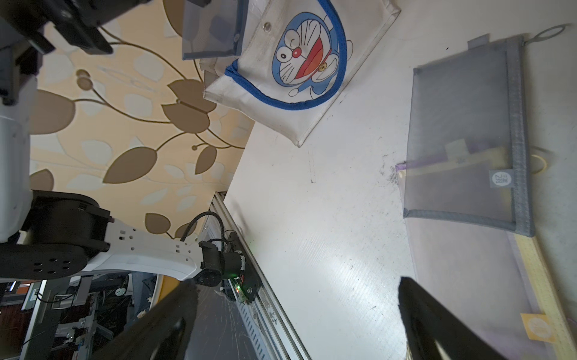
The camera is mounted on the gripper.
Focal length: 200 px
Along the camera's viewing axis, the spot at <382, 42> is 39.0 centimeters out.
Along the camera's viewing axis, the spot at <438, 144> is 29.1 centimeters out.
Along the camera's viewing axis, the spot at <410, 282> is 9.6 centimeters out.
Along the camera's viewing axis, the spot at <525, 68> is 24.2 centimeters out.
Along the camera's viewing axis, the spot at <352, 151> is 39.2 centimeters out.
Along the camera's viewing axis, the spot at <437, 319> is 7.2 centimeters out.
